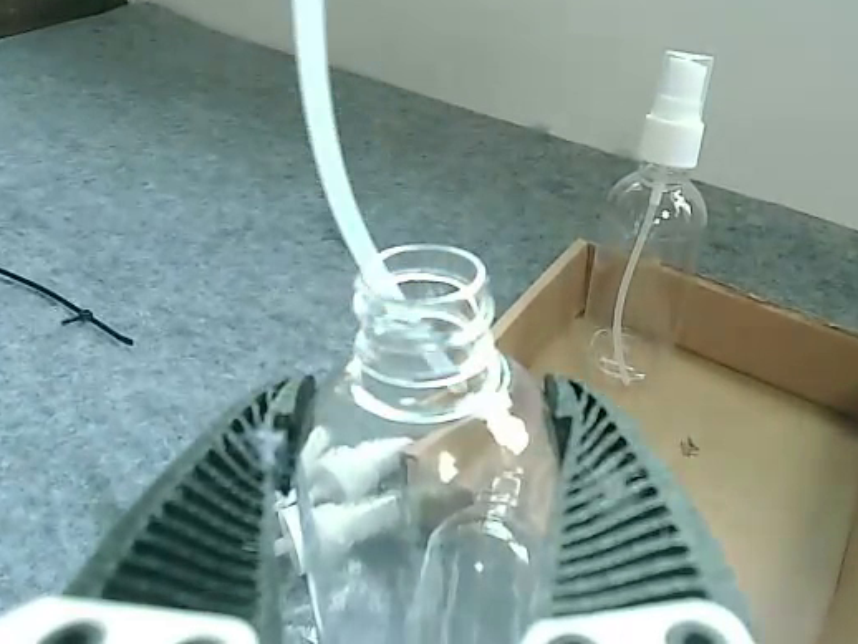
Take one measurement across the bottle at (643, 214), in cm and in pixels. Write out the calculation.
Physical size ≈ 3.9 cm
Opposite edges: (607, 205), (703, 229)
Size in pixels = √((703 - 607)² + (229 - 205)²) = 99 px
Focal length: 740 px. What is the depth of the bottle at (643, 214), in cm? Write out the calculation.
Distance = focal length × physical size / size in pixels = 740 × 3.9 / 99 = 29.2 cm
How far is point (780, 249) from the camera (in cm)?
43.0
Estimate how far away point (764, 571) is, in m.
0.264
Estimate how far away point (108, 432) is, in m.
0.304
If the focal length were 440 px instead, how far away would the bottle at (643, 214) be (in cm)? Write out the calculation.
Distance = focal length × physical size / size in pixels = 440 × 3.9 / 99 = 17.3 cm
